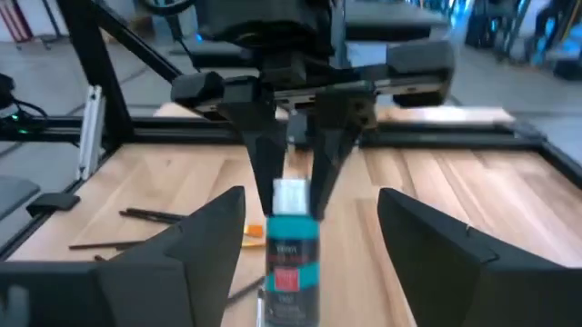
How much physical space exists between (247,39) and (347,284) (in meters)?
0.249

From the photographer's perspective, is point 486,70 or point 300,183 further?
point 486,70

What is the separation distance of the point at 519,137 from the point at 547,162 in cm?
5.7

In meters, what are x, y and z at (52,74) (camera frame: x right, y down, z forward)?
(-2.706, -1.030, 3.328)

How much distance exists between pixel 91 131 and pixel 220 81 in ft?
1.208

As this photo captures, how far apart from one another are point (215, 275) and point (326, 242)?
0.281 metres

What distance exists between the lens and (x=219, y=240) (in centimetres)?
7.5

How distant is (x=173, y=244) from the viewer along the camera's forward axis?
0.062m

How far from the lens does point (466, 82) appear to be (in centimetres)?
332.9

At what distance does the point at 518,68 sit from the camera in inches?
147.67

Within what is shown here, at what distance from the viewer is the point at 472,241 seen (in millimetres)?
66

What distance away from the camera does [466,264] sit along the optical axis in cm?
6.1

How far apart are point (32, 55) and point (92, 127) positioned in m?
5.014

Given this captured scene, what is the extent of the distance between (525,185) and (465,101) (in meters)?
2.923

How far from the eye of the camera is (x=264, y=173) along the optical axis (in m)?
0.192

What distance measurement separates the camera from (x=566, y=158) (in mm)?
453

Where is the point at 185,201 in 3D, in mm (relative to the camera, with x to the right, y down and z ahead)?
(-141, 50, 403)

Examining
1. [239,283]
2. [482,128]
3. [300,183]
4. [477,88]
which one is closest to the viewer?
[300,183]

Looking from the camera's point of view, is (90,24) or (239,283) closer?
(239,283)

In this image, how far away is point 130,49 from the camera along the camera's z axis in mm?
436

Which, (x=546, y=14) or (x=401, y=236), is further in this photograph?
(x=546, y=14)

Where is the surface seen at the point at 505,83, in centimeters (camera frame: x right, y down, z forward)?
(248.6, -93.8, 333.5)

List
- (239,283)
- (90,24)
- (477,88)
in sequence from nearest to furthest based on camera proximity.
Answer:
(239,283)
(90,24)
(477,88)
